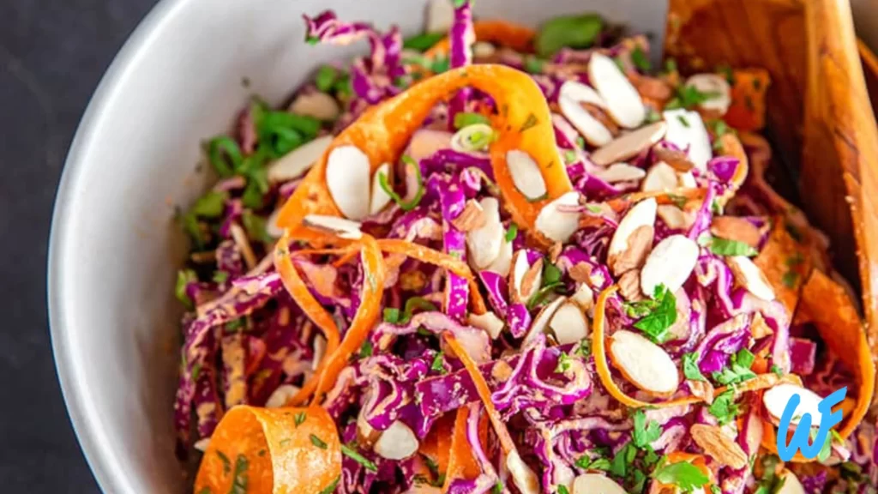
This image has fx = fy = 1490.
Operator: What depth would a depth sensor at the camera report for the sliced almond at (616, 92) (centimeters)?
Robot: ~42 cm
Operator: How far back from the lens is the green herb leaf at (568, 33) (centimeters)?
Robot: ~45 cm
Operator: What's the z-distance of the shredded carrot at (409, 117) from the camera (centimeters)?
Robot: ~41 cm
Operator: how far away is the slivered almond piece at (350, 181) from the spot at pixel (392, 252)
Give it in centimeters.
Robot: ~3 cm
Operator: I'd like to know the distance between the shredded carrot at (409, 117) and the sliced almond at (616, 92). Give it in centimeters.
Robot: ~6 cm
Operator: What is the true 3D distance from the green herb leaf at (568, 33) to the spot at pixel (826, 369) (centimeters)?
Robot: ~13 cm
